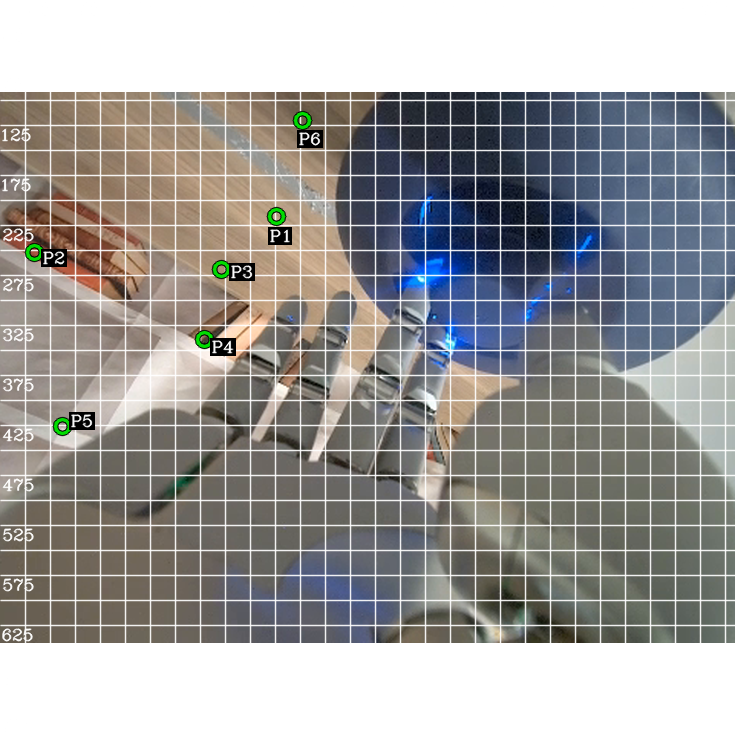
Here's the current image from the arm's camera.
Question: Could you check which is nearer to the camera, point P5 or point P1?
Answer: point P1

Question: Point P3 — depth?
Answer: approximately 17.2 in

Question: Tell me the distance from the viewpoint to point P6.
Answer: approximately 9.1 in

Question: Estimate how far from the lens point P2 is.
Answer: approximately 16.1 in

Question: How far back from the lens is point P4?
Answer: approximately 18.4 in

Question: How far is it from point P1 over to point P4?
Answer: approximately 8.7 in

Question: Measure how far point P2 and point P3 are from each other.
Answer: approximately 8.4 in

